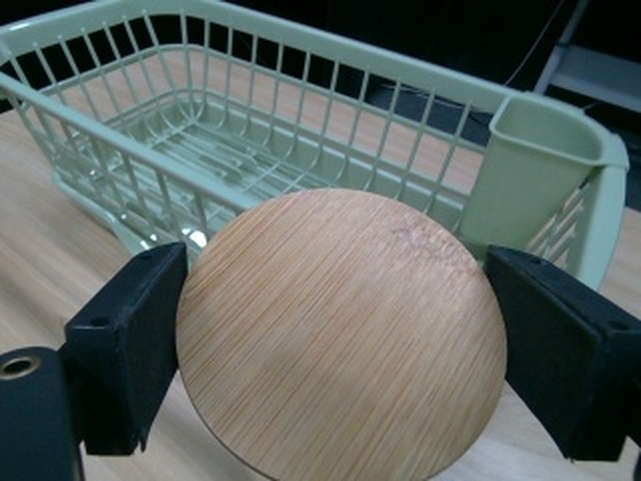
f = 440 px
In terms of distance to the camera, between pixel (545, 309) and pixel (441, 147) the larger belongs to pixel (441, 147).
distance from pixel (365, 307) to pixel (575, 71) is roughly 191.7 cm
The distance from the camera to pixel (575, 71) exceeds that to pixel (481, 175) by 133.5 cm.
